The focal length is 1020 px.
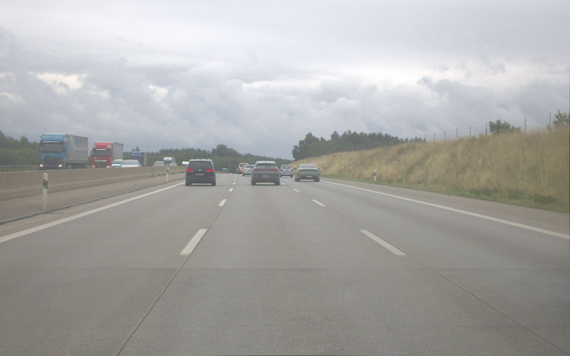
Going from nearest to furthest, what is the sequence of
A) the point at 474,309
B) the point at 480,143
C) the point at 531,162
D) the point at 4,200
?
the point at 474,309 → the point at 4,200 → the point at 531,162 → the point at 480,143

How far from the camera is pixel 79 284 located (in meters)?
12.4

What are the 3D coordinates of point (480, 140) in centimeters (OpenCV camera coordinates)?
(1465, -252, 7539)

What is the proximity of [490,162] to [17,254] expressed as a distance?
5070 cm

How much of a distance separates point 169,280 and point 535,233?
429 inches

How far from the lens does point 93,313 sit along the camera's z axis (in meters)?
10.1

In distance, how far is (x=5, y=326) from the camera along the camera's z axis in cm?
928

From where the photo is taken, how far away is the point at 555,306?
1095 cm

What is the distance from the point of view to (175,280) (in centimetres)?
1296

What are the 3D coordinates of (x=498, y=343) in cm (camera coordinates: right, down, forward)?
(181, 141, 854)

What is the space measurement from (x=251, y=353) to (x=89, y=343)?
4.70 ft

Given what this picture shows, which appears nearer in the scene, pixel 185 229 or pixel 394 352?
pixel 394 352

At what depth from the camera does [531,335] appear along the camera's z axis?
8.90m

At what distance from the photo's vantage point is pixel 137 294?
11574mm

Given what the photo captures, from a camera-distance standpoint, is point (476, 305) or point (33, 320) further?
point (476, 305)

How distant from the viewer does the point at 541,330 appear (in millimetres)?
9212

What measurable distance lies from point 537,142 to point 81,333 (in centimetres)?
5388

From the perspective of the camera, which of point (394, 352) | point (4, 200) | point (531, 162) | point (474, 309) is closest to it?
point (394, 352)

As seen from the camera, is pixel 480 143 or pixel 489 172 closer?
pixel 489 172

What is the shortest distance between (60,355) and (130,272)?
227 inches

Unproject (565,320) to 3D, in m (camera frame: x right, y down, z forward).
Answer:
(2.73, 1.41, 9.85)

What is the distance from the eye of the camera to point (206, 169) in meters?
61.3

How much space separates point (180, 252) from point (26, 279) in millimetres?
4203
